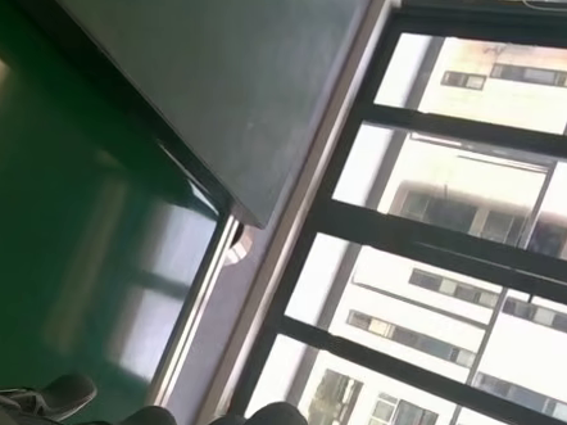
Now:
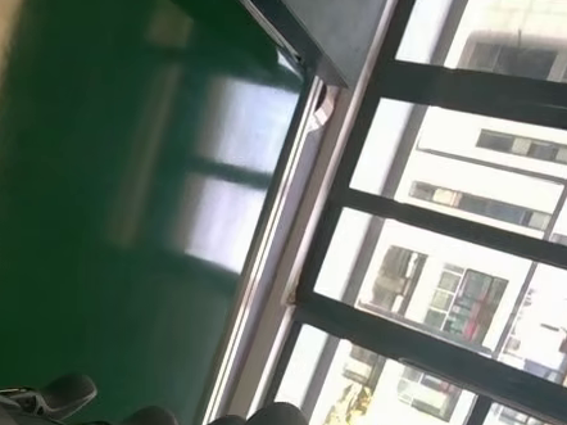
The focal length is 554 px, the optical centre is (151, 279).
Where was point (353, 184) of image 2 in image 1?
[289, 310]
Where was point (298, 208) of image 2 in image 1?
[235, 326]
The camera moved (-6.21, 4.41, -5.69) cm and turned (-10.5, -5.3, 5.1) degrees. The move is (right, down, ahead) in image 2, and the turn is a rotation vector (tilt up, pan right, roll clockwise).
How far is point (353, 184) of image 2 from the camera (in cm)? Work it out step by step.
Same point in image 1: (289, 310)
Lens distortion: small
Without the rotation = (289, 310) rotated by (10.5, 5.3, -5.1) degrees = (344, 192)
Shift in x = 344 - 353 = -9 px, too small to triangulate
Estimated depth ~ 262.4 cm
